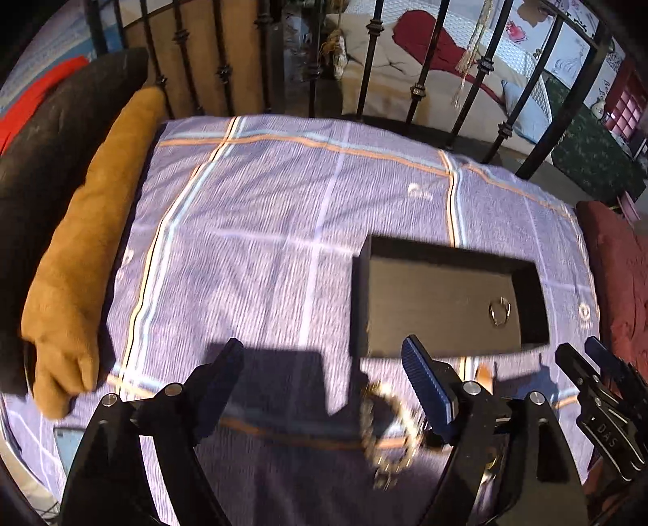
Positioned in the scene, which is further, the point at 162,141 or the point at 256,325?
the point at 162,141

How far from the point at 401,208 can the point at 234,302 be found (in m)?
0.192

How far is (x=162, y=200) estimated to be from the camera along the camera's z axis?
0.237 meters

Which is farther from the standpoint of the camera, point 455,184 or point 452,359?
point 455,184

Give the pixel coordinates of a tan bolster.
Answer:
(81, 258)

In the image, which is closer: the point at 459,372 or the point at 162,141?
the point at 459,372

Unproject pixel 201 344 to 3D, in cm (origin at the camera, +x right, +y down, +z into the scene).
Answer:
(-9.9, 5.8, 17.8)

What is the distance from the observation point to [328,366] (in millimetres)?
184

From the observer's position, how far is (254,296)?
0.200 meters

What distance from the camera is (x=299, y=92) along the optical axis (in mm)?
1254

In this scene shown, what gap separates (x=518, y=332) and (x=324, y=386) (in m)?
0.218

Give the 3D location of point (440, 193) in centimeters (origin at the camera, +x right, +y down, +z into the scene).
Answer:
(14.2, -9.6, 26.9)

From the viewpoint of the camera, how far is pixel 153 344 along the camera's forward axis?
17.3 centimetres

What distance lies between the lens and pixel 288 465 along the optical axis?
14.1 cm

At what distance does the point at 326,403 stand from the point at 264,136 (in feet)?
1.023

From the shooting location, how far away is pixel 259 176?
259mm

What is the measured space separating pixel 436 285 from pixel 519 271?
0.380 ft

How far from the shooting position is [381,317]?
0.206 m
